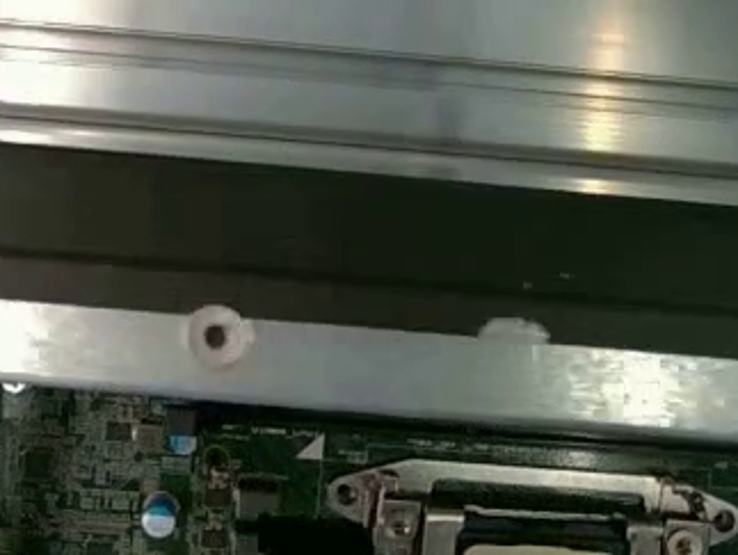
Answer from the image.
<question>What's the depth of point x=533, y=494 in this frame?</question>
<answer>It's roughly 9.2in from the lens.</answer>
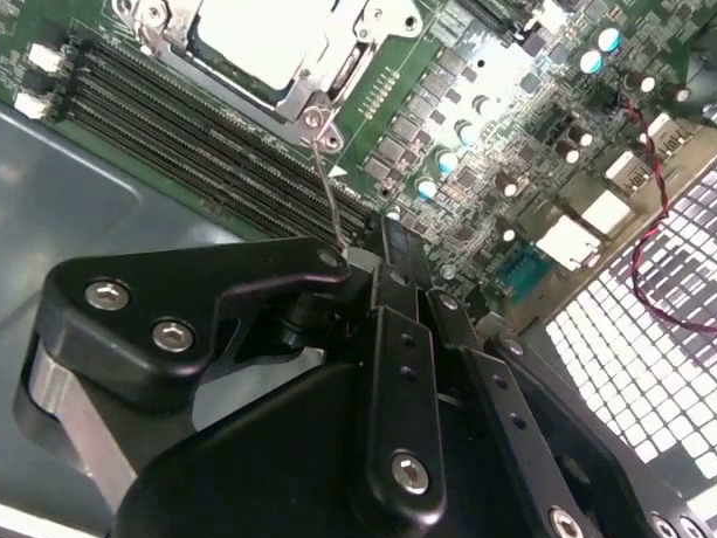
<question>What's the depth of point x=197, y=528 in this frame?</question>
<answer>It's roughly 2.0in from the lens.</answer>
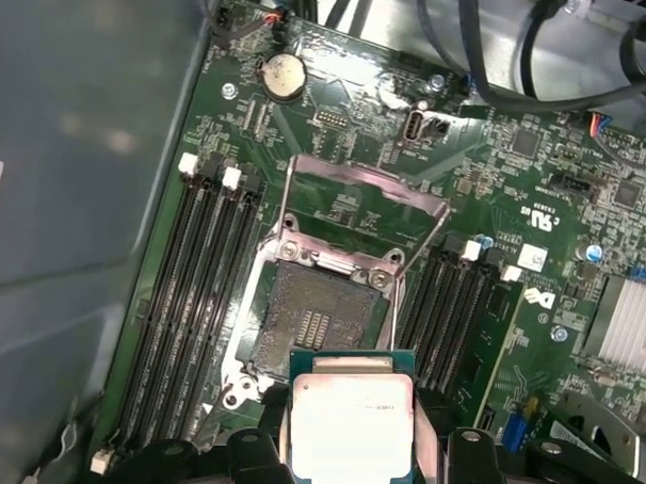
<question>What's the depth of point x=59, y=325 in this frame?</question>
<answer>It's roughly 6.3in from the lens.</answer>
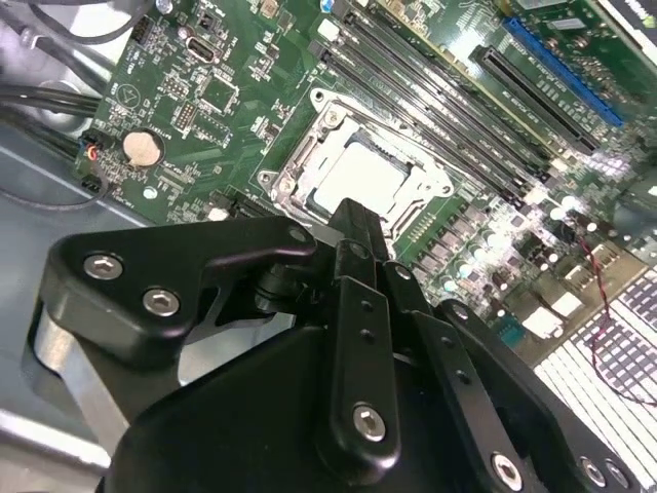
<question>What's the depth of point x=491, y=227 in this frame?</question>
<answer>It's roughly 10.4in from the lens.</answer>
